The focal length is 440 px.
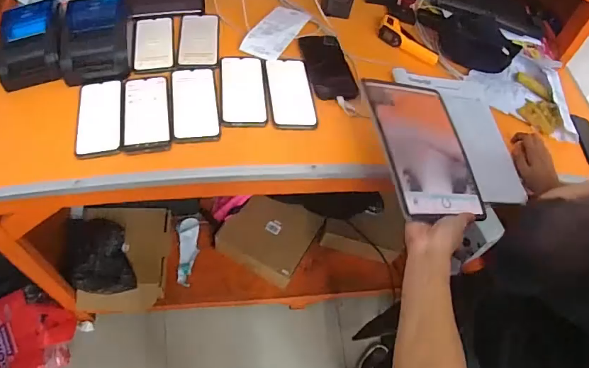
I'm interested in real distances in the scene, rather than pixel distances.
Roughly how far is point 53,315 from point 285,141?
85.6 centimetres

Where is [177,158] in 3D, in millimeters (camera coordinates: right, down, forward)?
(-184, -44, 678)

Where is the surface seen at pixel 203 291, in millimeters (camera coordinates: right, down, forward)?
(-275, 323, 1276)

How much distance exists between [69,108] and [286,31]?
0.44m

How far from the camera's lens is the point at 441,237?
21.78 inches

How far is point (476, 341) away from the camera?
0.49 m

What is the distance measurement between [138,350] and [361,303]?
2.647ft

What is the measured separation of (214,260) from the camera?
50.73 inches

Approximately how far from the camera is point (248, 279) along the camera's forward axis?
4.273ft

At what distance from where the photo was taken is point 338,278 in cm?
143.4

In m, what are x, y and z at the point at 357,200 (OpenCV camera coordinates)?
(0.193, 0.046, 1.323)

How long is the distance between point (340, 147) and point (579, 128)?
651 millimetres

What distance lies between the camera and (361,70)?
2.721ft

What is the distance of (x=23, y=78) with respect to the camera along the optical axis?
67.9cm

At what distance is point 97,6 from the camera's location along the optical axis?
2.354ft

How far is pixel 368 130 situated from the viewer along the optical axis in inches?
30.52

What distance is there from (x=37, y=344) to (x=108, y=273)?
0.30 metres

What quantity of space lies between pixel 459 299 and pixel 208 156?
435 mm
